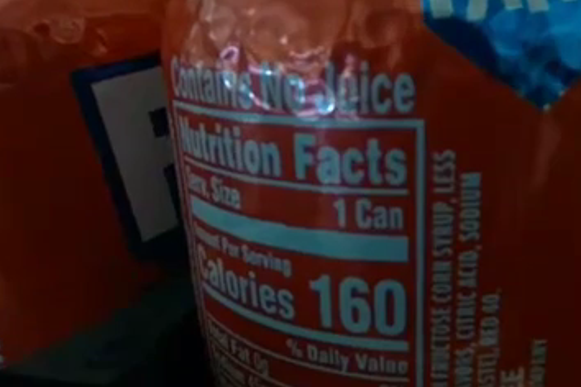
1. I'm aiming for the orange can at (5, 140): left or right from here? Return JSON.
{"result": "left"}
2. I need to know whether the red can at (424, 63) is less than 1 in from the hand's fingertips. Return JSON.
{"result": false}
